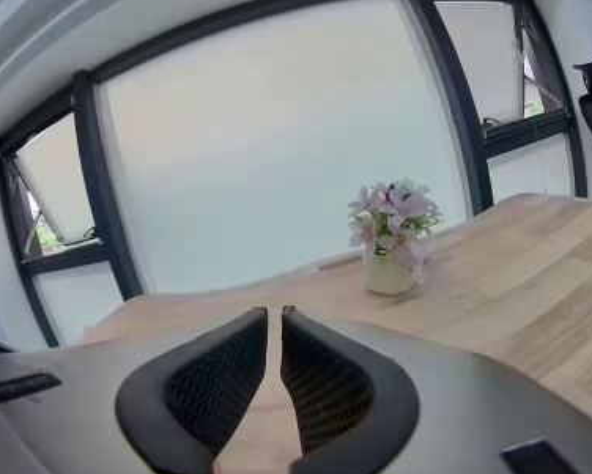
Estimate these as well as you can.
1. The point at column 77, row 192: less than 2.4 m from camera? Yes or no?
yes
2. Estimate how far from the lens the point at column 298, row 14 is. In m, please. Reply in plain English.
That's 0.744 m.
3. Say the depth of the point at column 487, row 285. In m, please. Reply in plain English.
Roughly 0.346 m from the viewpoint.
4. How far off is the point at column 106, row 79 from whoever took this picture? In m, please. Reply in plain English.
Close to 0.770 m.
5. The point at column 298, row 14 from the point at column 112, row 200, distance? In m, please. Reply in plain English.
Around 1.192 m, point to point.
